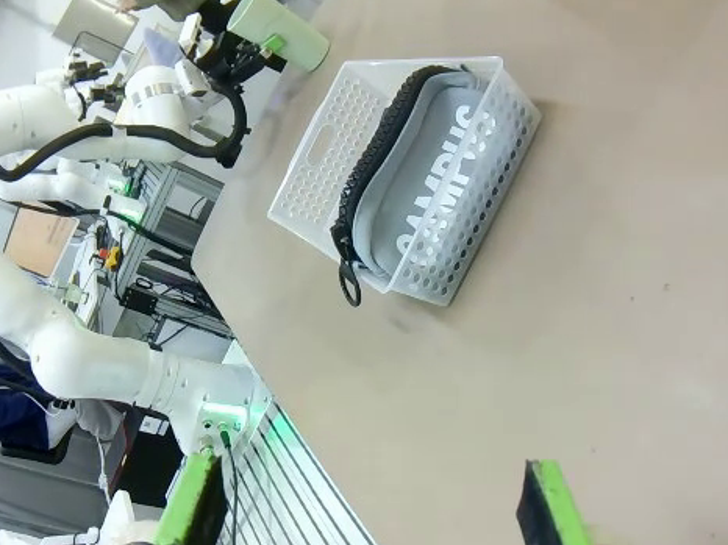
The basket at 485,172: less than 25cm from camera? nope
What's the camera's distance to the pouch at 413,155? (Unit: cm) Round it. Somewhere near 48cm.
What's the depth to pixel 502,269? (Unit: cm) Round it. Approximately 45cm.
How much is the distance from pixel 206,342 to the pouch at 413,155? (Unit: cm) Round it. About 223cm, straight-line.
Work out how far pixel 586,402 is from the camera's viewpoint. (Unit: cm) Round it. Maybe 35cm.
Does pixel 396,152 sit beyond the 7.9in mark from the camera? yep
